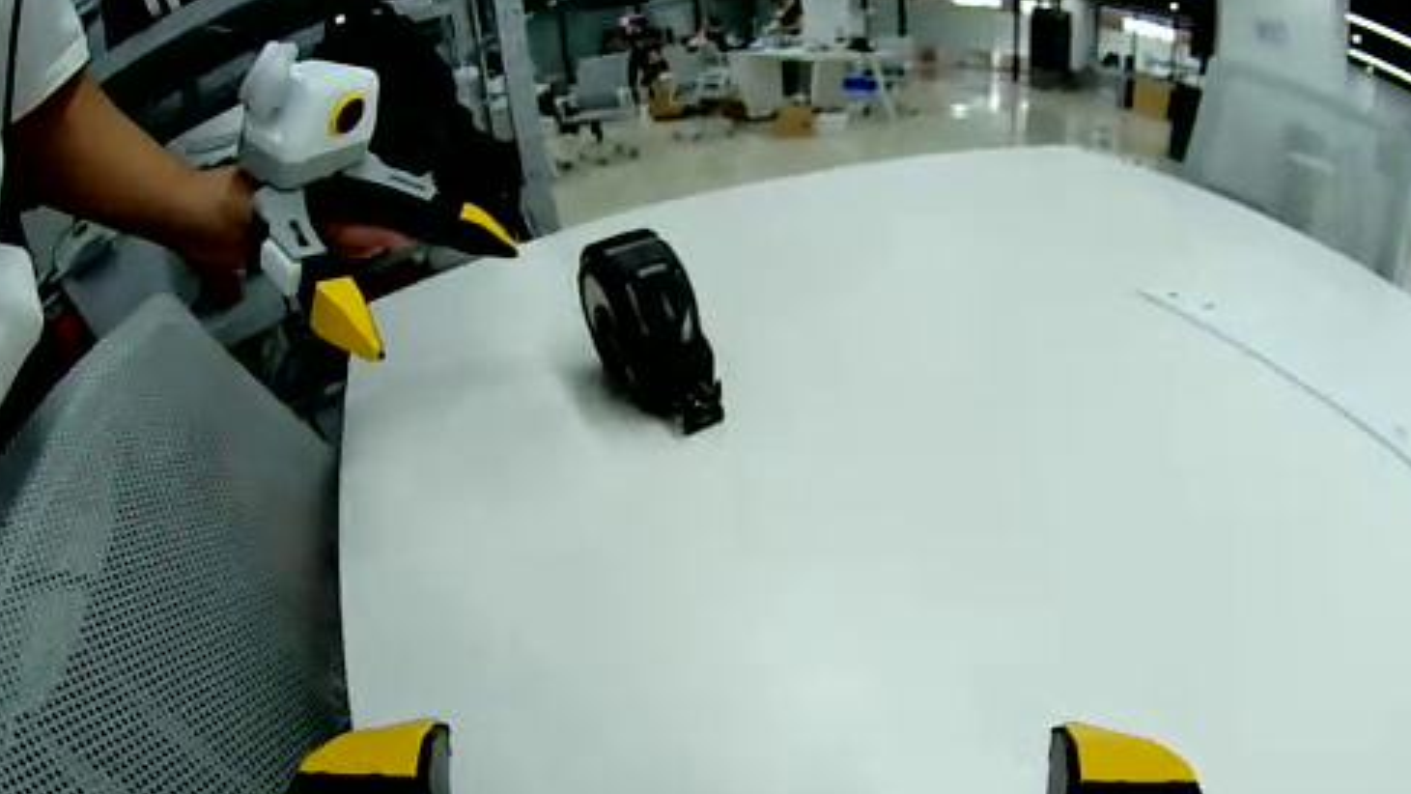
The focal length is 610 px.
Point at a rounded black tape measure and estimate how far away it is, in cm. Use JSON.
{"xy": [635, 285], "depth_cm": 30.2}
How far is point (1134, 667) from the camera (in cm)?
17.5
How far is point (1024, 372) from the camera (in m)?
0.332
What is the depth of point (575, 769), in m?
0.168
